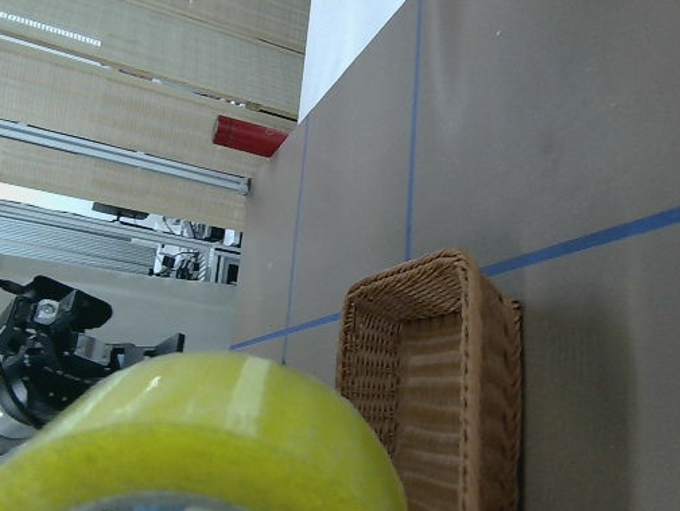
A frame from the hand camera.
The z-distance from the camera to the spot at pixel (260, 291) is 1.24 m.
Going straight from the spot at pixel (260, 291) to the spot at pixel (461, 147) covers 0.70 m.
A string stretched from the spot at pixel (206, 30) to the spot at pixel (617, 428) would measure 1.90 m.
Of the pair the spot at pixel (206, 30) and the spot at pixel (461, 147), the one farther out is the spot at pixel (206, 30).
